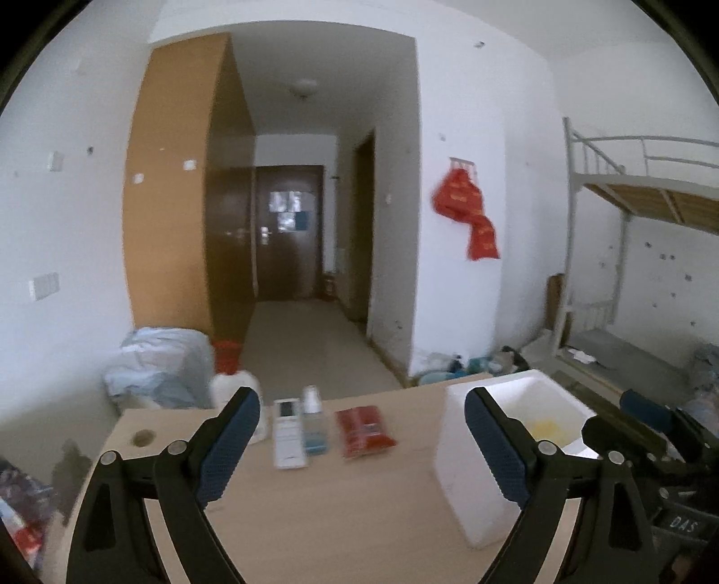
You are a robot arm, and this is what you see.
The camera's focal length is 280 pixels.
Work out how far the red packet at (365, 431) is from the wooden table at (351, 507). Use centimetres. 13.7 cm.
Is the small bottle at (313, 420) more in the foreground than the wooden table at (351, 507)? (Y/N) N.
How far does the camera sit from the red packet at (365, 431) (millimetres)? 427 mm.
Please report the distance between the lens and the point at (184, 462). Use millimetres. 61 mm.
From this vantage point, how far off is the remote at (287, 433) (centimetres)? 43.7 cm.
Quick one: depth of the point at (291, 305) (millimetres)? 3767 mm.
